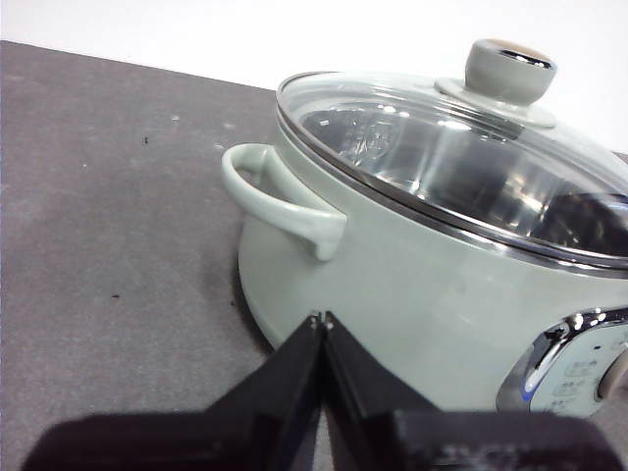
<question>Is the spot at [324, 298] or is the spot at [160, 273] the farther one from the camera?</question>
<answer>spot at [160, 273]</answer>
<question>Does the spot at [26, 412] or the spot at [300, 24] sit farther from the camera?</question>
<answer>spot at [300, 24]</answer>
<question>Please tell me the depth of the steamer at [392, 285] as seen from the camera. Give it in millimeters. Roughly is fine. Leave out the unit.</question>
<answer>193</answer>
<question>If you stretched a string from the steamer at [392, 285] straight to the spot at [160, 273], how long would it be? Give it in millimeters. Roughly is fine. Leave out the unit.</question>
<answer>186</answer>
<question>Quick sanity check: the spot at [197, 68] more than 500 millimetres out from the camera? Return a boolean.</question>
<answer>true</answer>
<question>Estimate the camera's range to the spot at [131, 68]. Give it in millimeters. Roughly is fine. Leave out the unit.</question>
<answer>657</answer>
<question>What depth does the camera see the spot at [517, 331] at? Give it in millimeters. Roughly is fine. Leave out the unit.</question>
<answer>189</answer>
